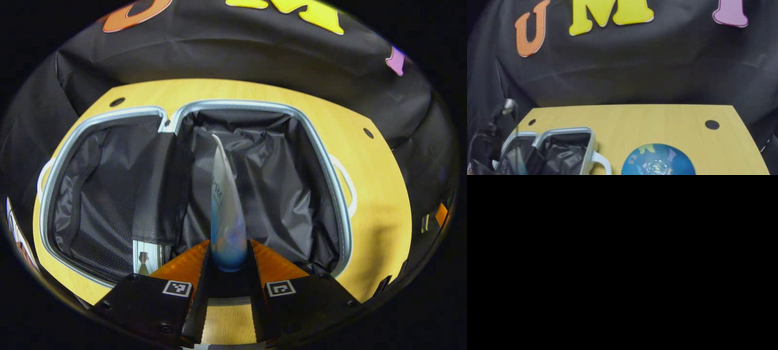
depth from camera for the spot at pixel <766, 100>
[centimeters] Answer in JSON.
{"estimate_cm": 58.1}
Would you say the spot at pixel <633, 20> lies more than 100 cm from where the camera is? Answer in JSON.
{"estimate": false}
In this picture, how far from the camera is the spot at pixel <628, 96>? [centimeters] Answer in JSON.
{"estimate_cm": 75.7}
Is the gap between the camera and the spot at pixel <759, 14> smaller than 32 cm? Answer in JSON.
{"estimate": false}
Compute the norm of the vector from the spot at pixel <628, 96> to the spot at pixel <766, 100>. [centimeters] Answer in JSON.
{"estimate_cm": 67.5}
Please estimate how far the spot at pixel <676, 146> lies from the spot at pixel <759, 14>. [centimeters] Answer in JSON.
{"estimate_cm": 68.9}
depth from camera for the spot at pixel <629, 83>
[centimeters] Answer in JSON.
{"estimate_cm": 72.8}
The spot at pixel <676, 146> and the spot at pixel <765, 121>: how much farther off is the second one? [centimeters] Answer in JSON.
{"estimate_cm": 17.5}
